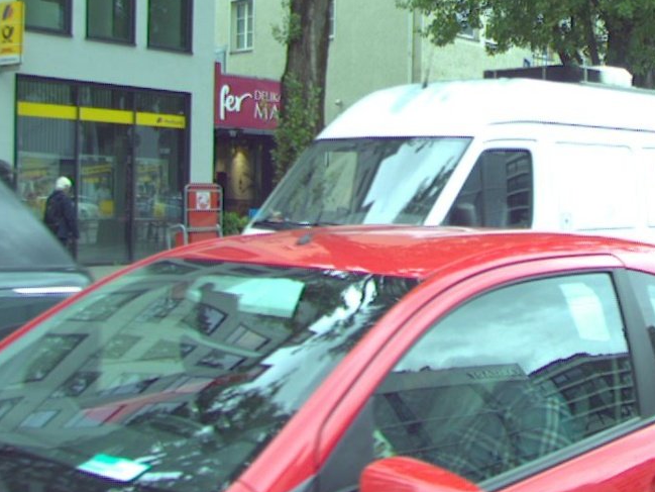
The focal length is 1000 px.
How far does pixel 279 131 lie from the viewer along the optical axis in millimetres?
12346

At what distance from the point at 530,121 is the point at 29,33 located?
45.2ft

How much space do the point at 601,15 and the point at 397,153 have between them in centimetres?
942

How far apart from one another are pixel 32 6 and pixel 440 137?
15.7 meters

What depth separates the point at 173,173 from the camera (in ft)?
73.0

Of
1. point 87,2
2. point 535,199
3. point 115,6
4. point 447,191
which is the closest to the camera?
point 447,191

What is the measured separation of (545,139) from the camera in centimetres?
701

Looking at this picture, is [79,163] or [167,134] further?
[167,134]

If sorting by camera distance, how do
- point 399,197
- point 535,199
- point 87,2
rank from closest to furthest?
point 535,199
point 399,197
point 87,2

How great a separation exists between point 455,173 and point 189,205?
24.8 ft

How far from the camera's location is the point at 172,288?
3.01 meters

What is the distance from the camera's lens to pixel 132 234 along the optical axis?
2041 cm

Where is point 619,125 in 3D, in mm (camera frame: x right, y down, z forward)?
(2215, -884, 7655)

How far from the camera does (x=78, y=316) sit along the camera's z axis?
9.48 feet

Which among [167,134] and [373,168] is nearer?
[373,168]

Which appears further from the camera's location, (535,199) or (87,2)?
(87,2)

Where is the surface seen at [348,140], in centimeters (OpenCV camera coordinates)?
(16, -76, 753)

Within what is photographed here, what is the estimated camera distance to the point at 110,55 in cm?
1971

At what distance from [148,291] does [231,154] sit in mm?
25173

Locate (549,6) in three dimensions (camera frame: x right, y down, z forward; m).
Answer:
(3.24, -3.37, 14.64)

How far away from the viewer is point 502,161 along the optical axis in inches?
283

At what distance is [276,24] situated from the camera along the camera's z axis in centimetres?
1219

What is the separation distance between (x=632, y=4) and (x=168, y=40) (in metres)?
10.5
